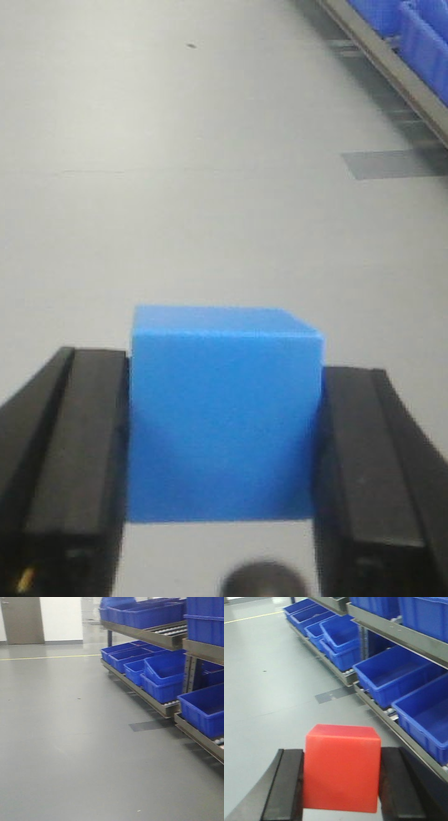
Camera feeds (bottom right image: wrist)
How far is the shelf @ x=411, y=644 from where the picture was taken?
~89.8 centimeters
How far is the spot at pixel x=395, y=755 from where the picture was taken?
~10.8 centimeters
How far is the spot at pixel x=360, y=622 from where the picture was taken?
~122.8 centimeters
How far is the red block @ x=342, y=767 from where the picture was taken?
~10.6 centimeters
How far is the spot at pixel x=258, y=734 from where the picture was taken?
~159.4 centimeters
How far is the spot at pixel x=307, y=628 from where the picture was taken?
~209.4 centimeters
